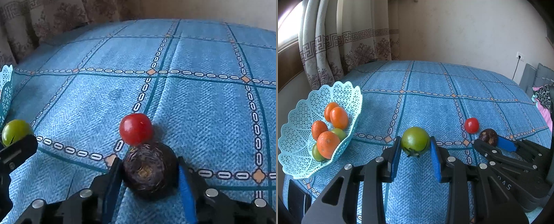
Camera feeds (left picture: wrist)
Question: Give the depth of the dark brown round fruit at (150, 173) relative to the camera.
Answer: 10.3 centimetres

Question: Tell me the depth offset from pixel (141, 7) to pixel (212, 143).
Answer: -80.3 centimetres

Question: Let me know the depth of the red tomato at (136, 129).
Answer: 13.5 centimetres

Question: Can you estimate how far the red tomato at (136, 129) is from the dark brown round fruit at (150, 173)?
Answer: 4.2 centimetres

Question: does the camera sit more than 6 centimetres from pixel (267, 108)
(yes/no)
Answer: yes

